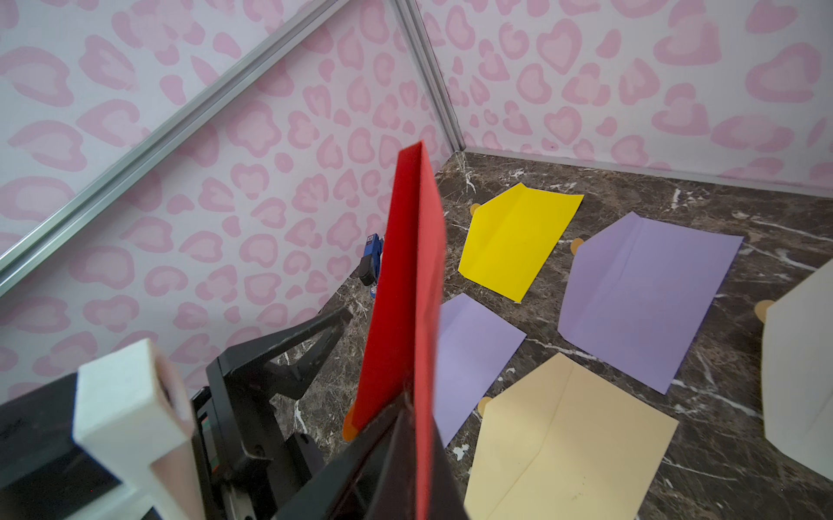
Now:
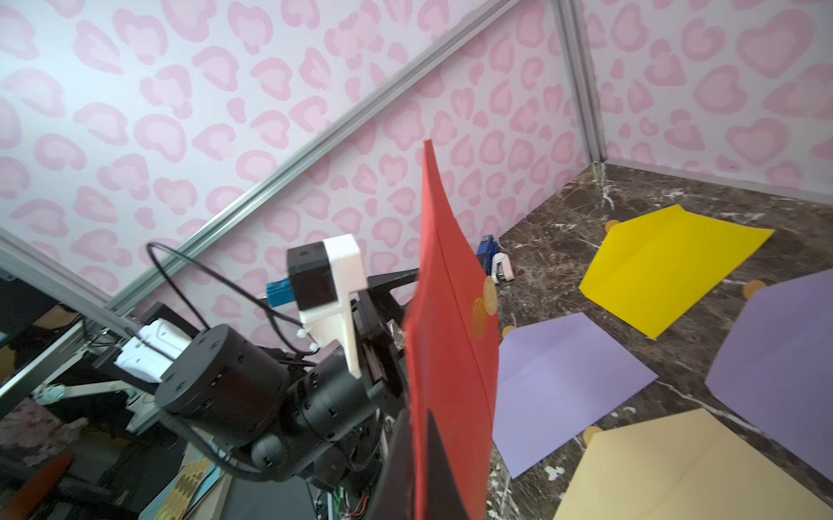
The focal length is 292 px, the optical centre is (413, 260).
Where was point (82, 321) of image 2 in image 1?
out of view
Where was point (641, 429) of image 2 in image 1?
[521, 386]
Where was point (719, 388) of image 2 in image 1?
[567, 332]
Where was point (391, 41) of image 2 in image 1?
[214, 31]
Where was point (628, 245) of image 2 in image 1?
[489, 224]
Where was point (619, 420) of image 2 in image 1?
[504, 383]
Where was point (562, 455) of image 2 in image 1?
[465, 432]
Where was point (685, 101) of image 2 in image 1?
[512, 93]
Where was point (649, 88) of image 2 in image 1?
[485, 83]
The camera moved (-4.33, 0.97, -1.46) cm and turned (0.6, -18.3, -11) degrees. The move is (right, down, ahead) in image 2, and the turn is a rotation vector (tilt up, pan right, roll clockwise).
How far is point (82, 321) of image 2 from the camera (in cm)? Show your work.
Match in image 1: out of view, so can't triangulate
Estimated depth ≈ 65.5 cm
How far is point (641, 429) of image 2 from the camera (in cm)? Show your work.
Match in image 1: (521, 386)
Lens distortion: small, but non-square pixels can throw off triangulation
Estimated depth ≈ 33.3 cm
